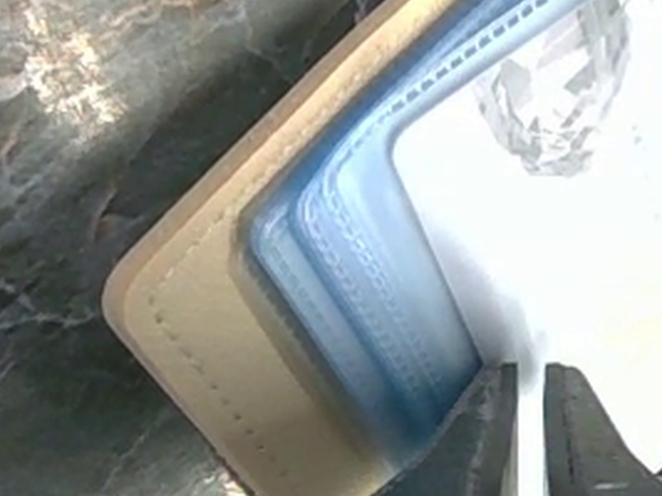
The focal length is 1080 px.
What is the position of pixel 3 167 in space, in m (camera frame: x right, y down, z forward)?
(-0.030, -0.008, 0.110)

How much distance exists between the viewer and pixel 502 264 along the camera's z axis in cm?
13.6

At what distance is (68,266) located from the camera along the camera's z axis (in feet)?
0.384

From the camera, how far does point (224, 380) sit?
0.414ft

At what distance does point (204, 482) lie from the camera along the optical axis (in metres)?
0.135

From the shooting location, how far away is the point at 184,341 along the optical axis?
0.402 ft

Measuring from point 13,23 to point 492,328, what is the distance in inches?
2.68

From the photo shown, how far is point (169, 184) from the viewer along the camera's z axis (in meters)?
0.120

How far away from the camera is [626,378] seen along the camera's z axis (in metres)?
0.158

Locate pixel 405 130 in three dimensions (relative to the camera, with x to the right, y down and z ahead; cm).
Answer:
(0.9, -1.3, 12.2)

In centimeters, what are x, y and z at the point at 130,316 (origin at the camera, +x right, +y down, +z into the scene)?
(-2.0, 0.7, 11.9)

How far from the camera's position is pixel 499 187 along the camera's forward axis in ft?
0.429

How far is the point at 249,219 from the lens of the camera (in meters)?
0.120

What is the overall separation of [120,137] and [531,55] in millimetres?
47

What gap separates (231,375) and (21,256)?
0.087 feet

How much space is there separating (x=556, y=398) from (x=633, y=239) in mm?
31
